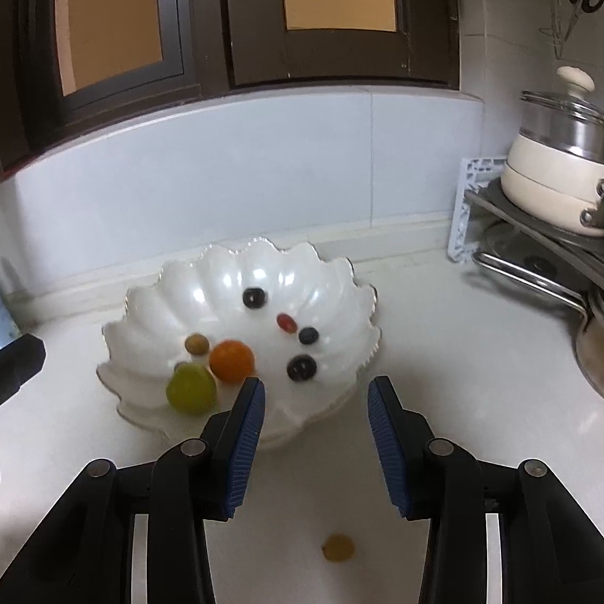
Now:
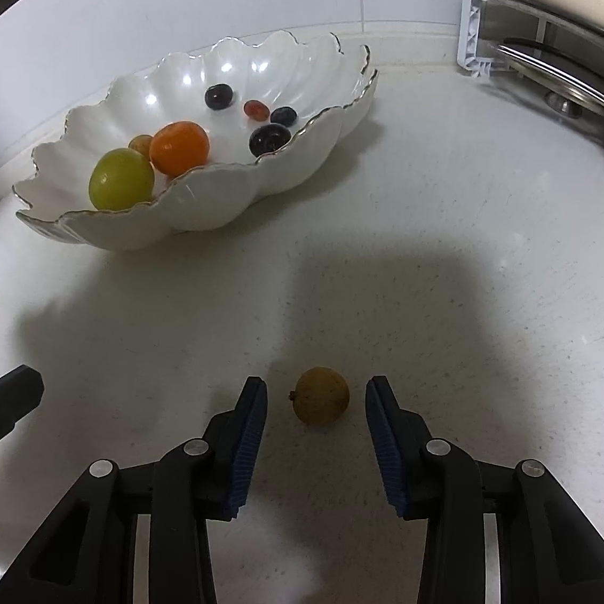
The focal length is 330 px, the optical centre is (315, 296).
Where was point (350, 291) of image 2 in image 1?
[355, 486]
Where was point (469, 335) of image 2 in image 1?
hidden
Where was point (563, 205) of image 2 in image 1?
[513, 400]
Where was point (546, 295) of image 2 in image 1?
hidden
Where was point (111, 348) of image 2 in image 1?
hidden
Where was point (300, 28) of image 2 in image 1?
[319, 227]
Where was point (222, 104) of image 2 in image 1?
[257, 304]
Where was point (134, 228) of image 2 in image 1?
hidden
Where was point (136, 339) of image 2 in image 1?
hidden
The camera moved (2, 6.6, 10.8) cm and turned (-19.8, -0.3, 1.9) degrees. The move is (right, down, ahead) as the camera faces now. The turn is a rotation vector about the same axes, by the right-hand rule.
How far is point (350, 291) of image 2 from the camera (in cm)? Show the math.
Same point in image 1: (355, 486)
Lens distortion: too large to triangulate
Depth: about 16.2 cm
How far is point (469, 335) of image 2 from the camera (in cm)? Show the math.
Same point in image 1: hidden, so can't triangulate
Depth: about 14.3 cm
